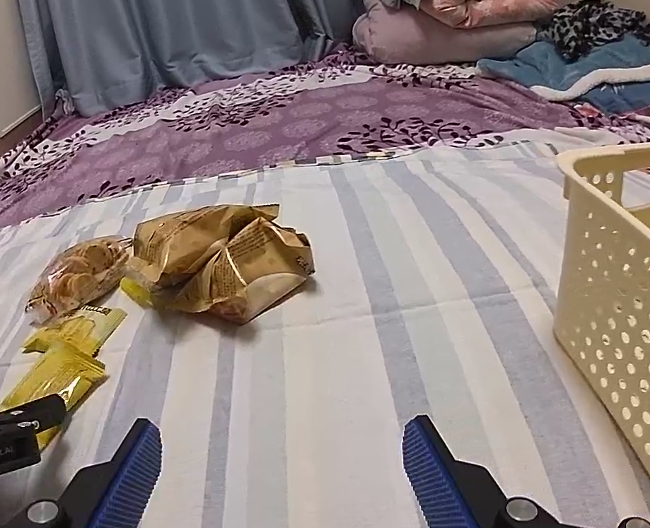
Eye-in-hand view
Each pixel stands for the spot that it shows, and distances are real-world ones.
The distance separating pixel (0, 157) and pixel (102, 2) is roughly 24.8 inches.
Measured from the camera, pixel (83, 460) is 7.8 inches away.
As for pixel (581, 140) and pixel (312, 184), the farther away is pixel (581, 140).
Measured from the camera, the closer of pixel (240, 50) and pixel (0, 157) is pixel (0, 157).
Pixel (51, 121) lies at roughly 50.0 inches from the camera.
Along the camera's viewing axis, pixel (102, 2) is 45.3 inches out.
